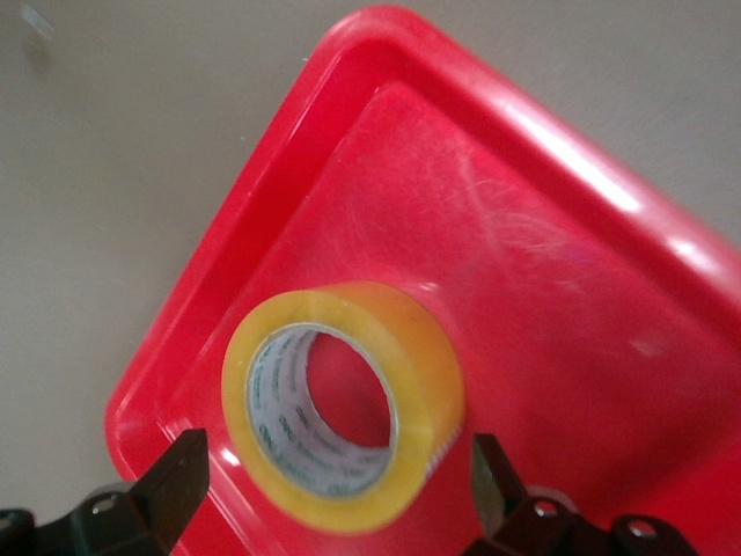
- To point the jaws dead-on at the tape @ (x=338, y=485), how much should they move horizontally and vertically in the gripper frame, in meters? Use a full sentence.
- The alignment correction needed for the tape @ (x=338, y=485) in the gripper frame is 0.006 meters to the left and 0.046 meters down.
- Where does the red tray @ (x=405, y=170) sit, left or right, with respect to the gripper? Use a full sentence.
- The side of the gripper that the red tray @ (x=405, y=170) is on is the right.
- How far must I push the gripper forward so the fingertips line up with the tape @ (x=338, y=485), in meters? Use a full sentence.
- In the gripper's forward direction, the gap from the tips to the tape @ (x=338, y=485) measures 0.048 meters.
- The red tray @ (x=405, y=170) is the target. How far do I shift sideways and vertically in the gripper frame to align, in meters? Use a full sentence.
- To center the red tray @ (x=405, y=170) on the tool axis, the gripper moves 0.028 meters to the right and 0.107 meters up.
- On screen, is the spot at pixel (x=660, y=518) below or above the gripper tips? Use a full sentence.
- The spot at pixel (x=660, y=518) appears below the gripper tips in the shot.
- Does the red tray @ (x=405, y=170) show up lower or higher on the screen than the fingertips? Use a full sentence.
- In the image, the red tray @ (x=405, y=170) appears higher than the fingertips.
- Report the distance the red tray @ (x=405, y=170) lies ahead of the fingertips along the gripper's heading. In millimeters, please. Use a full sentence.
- Measured along the approach axis, the fingertips are short of the red tray @ (x=405, y=170) by 74 millimeters.
